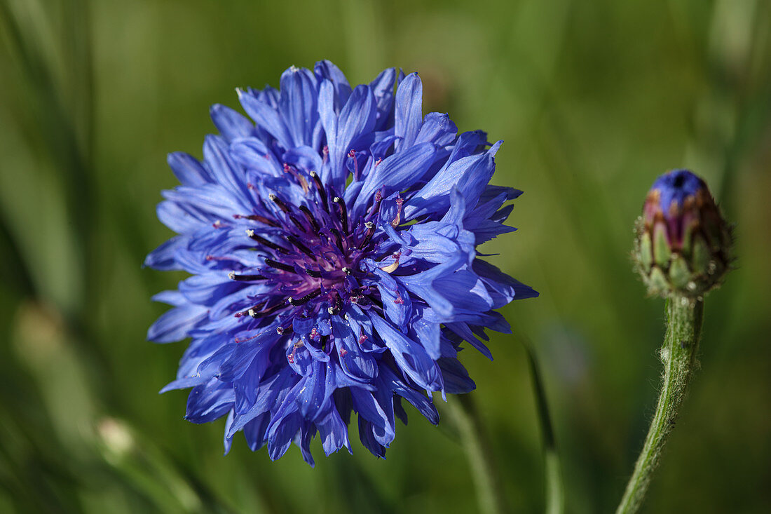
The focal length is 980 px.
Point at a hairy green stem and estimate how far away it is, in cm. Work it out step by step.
Location: (670, 393)
Opposite edges: (633, 512), (693, 300)
Size in the image = sqrt((693 - 633)**2 + (512 - 300)**2) = 220 px
Physical size ~ 2.3 cm
Depth = focal length * physical size / size in the image = 980 * 2.3 / 220 = 10.2 cm
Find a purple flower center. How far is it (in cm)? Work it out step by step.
Location: (309, 252)
Opposite edges: (278, 329), (337, 195)
Size in the image = sqrt((337 - 278)**2 + (329 - 195)**2) = 146 px
Physical size ~ 1.8 cm
Depth = focal length * physical size / size in the image = 980 * 1.8 / 146 = 12.1 cm
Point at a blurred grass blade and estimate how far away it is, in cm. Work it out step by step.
Location: (548, 440)
Opposite edges: (528, 343), (559, 513)
Size in the image = sqrt((559 - 528)**2 + (513 - 343)**2) = 173 px
Physical size ~ 2.0 cm
Depth = focal length * physical size / size in the image = 980 * 2.0 / 173 = 11.3 cm
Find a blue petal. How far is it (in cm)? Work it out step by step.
Location: (397, 172)
Opposite edges: (354, 207), (434, 147)
Size in the image = sqrt((434 - 354)**2 + (207 - 147)**2) = 100 px
Physical size ~ 1.1 cm
Depth = focal length * physical size / size in the image = 980 * 1.1 / 100 = 10.8 cm
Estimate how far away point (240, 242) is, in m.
0.122
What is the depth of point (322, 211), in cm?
11.9
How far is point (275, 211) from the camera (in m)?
0.123
